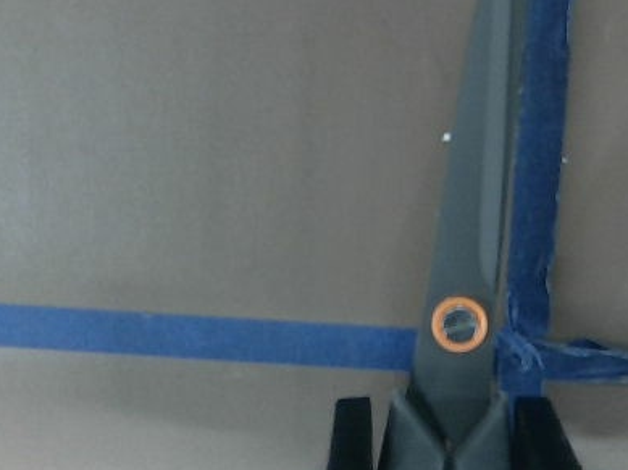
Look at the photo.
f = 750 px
sensor-to-point column 37, row 344 distance: 186 mm
point column 112, row 23 camera distance: 168 mm
camera-to-point column 54, row 217 distance: 179 mm
range to point column 336, row 105: 164 mm
measured distance point column 37, row 344 to point column 336, row 105: 91 mm
measured depth of point column 360, row 275: 170 mm
point column 599, row 81 depth value: 154 mm
